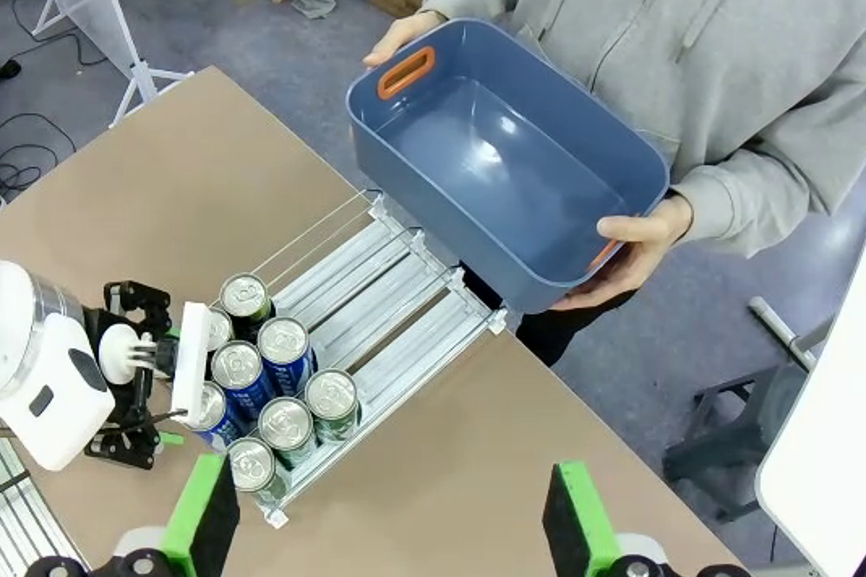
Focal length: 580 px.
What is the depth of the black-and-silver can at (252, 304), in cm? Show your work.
True size ≈ 4.5 cm
Endpoints: (231, 315), (268, 297)
Size in pixels = √((268 - 231)² + (315 - 297)²) = 41 px
Distance = focal length × true size / size in pixels = 580 × 4.5 / 41 = 63.7 cm
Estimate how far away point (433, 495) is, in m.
0.656
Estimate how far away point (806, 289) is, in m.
1.835
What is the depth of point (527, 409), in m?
0.702
